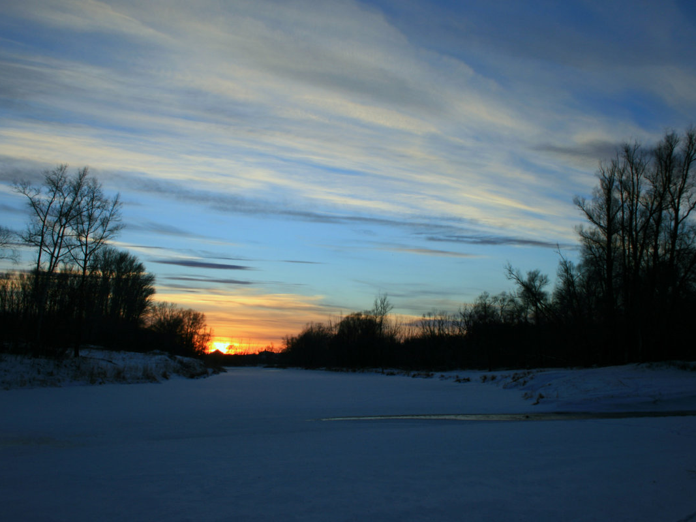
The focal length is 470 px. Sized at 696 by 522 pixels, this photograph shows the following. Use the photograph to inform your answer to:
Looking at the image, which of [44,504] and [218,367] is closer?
[44,504]

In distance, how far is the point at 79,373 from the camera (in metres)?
22.1

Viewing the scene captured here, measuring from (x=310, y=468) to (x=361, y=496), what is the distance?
1439mm

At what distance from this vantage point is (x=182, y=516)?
14.8 feet

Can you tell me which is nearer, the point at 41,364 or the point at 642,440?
the point at 642,440

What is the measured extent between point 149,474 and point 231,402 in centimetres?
1057

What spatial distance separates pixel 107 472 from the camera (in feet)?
19.8

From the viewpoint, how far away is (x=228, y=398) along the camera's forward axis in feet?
58.5

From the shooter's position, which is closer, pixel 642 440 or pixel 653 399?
pixel 642 440

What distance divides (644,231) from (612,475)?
24395mm

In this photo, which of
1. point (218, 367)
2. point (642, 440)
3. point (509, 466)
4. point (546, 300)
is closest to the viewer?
point (509, 466)

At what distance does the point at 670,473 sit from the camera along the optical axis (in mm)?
6028

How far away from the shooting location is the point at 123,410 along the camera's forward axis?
13040 millimetres

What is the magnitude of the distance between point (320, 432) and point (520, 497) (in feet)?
17.5

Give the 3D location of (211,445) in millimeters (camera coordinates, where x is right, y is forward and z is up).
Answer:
(-2342, 8130, -3181)

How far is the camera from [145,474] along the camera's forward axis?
5999 mm

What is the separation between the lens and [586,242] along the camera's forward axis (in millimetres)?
29848

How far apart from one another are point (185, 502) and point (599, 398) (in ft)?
45.1

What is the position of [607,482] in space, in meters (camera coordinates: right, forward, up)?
(3.14, 5.67, -2.68)

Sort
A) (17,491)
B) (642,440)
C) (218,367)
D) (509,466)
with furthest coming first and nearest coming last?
(218,367) → (642,440) → (509,466) → (17,491)

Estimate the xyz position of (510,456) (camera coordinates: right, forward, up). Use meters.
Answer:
(2.46, 7.12, -2.96)

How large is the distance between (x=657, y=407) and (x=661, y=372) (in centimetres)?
427

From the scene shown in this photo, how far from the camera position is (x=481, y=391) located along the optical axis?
21.2 meters
